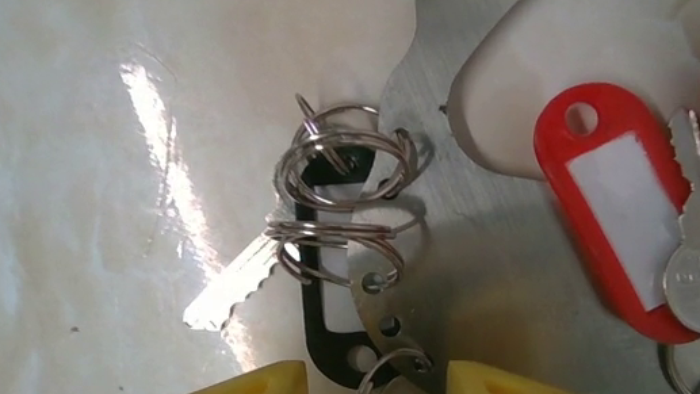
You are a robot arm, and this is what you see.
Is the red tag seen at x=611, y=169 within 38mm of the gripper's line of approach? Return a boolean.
false
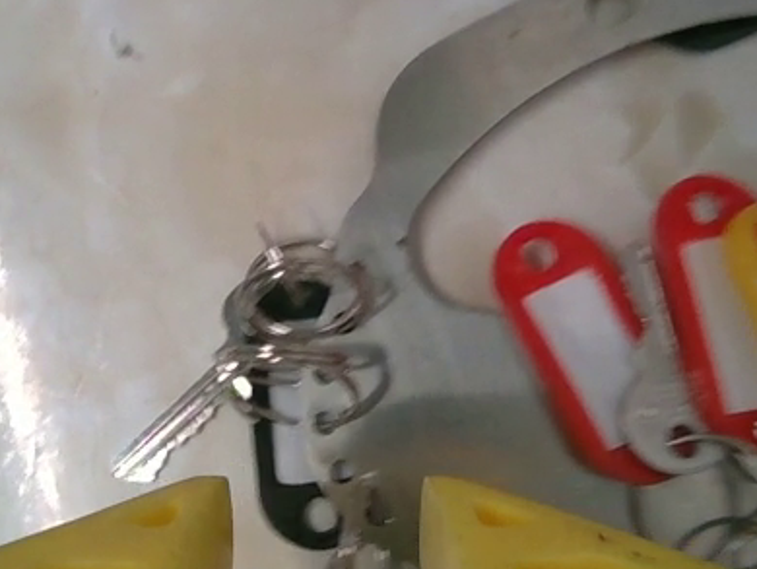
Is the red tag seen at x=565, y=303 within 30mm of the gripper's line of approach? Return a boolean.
false
